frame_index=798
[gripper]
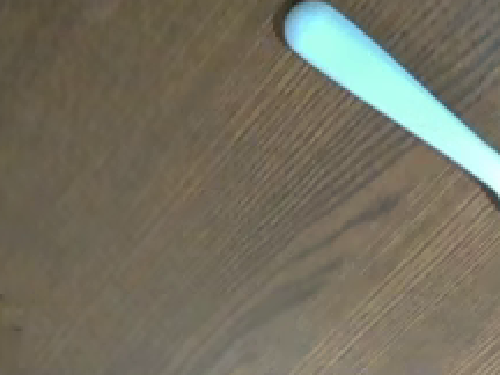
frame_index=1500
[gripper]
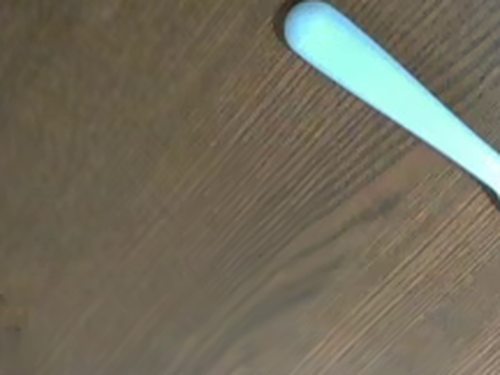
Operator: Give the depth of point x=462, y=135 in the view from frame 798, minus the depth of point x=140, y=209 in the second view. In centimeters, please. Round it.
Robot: -4
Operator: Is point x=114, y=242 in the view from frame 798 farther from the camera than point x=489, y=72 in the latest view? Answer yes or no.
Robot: Yes.
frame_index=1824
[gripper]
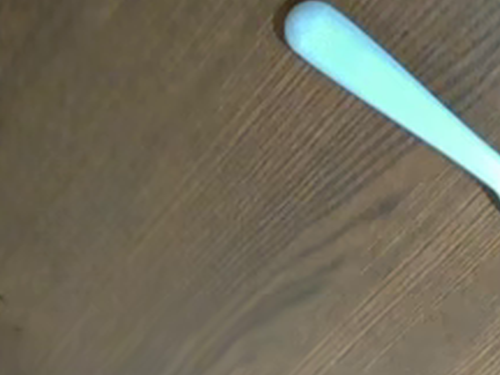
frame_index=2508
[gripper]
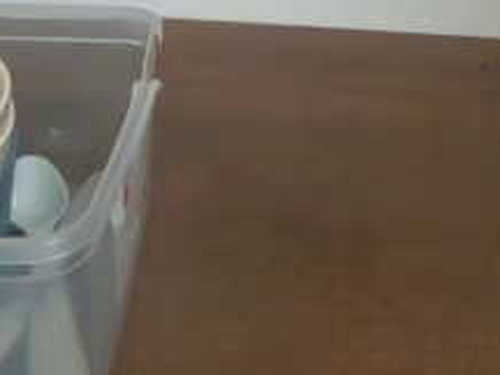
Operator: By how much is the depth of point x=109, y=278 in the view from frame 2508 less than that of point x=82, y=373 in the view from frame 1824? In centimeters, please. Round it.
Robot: 7
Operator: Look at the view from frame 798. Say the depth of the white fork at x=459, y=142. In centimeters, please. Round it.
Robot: 28
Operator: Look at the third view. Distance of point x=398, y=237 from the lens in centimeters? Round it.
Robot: 31
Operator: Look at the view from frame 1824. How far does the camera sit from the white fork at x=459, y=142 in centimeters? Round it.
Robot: 28
